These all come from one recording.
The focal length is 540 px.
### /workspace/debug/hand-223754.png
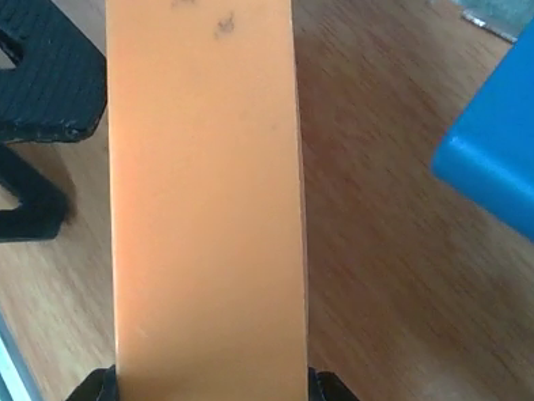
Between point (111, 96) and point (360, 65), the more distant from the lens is point (360, 65).
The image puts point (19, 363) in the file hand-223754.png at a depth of 0.188 m.
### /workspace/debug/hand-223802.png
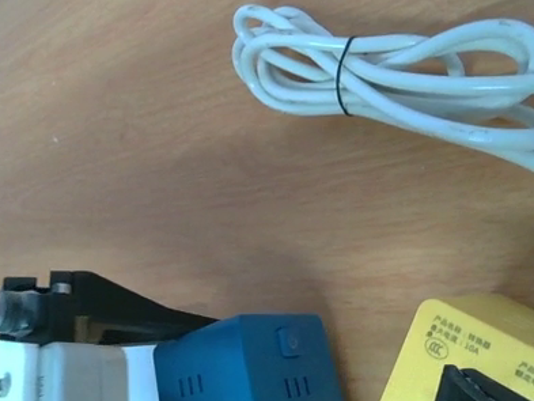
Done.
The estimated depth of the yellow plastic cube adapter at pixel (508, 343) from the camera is 0.163 m.
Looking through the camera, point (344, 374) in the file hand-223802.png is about 0.262 m away.
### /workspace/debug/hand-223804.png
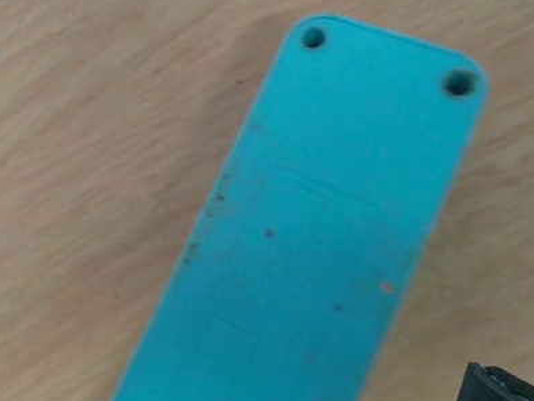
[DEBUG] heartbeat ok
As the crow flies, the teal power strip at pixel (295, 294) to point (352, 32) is 0.064 m.
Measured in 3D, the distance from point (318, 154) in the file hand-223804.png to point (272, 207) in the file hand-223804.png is 0.016 m.
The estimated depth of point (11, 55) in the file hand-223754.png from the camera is 0.086 m.
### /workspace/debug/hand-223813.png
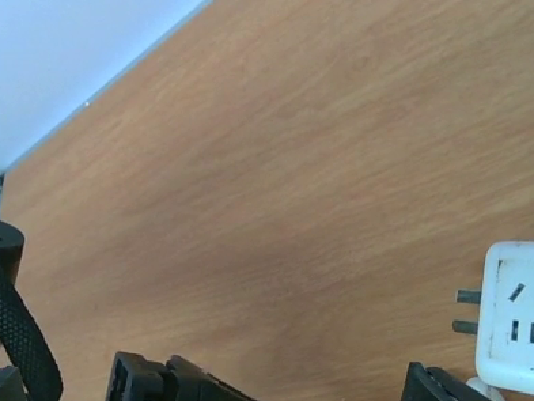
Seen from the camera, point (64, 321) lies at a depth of 0.535 m.
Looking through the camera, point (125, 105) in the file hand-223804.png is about 0.172 m away.
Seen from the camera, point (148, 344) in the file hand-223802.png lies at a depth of 0.243 m.
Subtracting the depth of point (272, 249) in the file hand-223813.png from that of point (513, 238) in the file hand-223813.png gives -0.102 m.
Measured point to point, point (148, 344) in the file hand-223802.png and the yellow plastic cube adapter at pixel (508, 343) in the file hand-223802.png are 0.151 m apart.
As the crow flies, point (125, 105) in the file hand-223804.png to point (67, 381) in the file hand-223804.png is 0.088 m.
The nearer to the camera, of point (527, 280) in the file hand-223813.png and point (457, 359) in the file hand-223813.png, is point (527, 280) in the file hand-223813.png.
